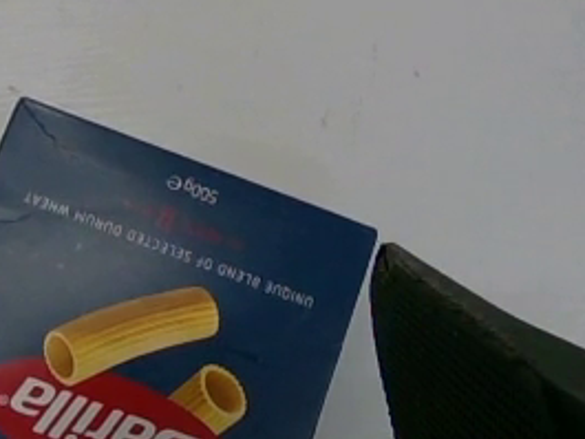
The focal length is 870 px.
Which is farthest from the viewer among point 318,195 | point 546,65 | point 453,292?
point 546,65

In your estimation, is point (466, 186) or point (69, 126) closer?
point (69, 126)

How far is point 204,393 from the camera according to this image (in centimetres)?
29.9

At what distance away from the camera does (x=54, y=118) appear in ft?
0.973

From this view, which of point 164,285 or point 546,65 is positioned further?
point 546,65

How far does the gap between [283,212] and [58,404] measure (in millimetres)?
102

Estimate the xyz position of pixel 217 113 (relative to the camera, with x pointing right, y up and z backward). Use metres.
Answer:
(-0.034, 0.048, -0.390)

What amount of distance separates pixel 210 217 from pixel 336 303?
53mm

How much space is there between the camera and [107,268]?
0.294 meters

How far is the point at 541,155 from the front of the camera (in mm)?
423

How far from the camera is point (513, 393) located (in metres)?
0.094

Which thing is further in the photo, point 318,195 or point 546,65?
point 546,65

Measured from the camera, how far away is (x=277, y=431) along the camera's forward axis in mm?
305

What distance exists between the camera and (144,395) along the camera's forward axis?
294 millimetres

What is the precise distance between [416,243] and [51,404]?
0.608ft

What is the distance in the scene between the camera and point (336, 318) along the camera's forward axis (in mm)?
313

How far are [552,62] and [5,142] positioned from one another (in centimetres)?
26.5

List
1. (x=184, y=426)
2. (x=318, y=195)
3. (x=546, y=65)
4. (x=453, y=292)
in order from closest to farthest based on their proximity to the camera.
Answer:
(x=453, y=292)
(x=184, y=426)
(x=318, y=195)
(x=546, y=65)

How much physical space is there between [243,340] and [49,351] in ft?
0.218

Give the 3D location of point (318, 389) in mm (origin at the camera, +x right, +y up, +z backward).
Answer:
(8, -58, -310)

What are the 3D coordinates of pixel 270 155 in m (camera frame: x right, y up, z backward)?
(-0.011, 0.029, -0.393)

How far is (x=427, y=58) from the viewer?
0.416m

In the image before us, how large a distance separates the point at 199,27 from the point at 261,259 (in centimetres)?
13.6
